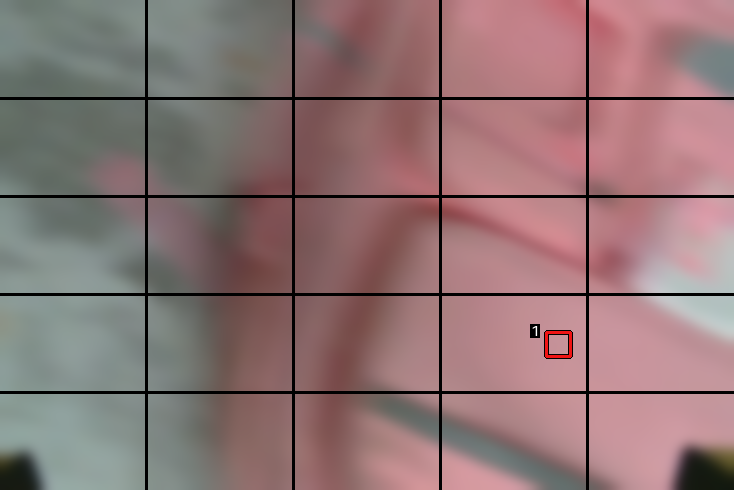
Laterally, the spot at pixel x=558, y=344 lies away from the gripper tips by 3.5 inches right.
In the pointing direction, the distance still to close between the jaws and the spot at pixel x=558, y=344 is 6.4 inches.
